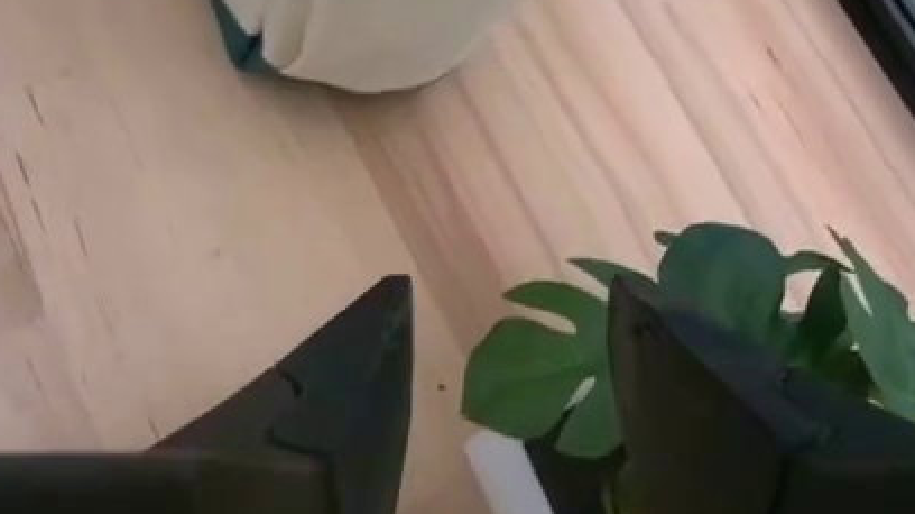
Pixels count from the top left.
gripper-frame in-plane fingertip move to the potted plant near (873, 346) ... Right by 3.1 in, down by 1.2 in.
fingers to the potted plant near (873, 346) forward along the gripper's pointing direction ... 1.3 in.
